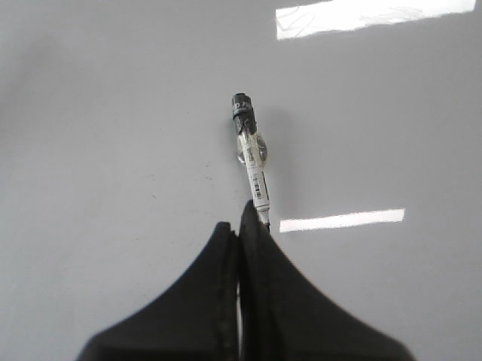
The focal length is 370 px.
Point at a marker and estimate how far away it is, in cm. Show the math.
Location: (256, 169)
Edge pixels: (242, 163), (266, 160)
Span in the image = sqrt((266 - 242)**2 + (163 - 160)**2) = 24 px
Actual span ~ 2.4 cm
Distance from the camera = focal length * actual span / span in the image = 370 * 2.4 / 24 = 37.0 cm
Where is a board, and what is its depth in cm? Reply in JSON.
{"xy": [114, 113], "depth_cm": 38.6}
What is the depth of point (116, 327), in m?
0.061
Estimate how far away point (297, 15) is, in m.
0.410
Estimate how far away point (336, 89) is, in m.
0.390
